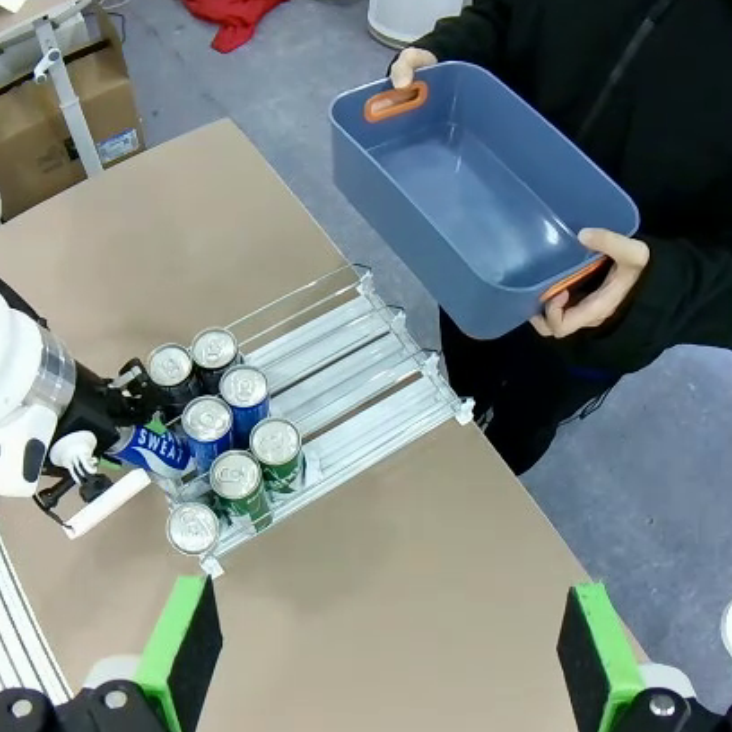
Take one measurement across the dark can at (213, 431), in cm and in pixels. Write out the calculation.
Physical size ≈ 4.6 cm
Opposite edges: (188, 440), (231, 425)
Apparent size = √((231 − 188)² + (440 − 425)²) = 46 px
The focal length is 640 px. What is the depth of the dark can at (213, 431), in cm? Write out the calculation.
Depth = focal length × physical size ÷ apparent size = 640 × 4.6 ÷ 46 = 64.0 cm
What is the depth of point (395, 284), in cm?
195.4
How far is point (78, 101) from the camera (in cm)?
163.6
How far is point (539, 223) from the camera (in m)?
0.63
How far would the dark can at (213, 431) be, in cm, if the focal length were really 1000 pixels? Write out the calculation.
Depth = focal length × physical size ÷ apparent size = 1000 × 4.6 ÷ 46 = 100.0 cm
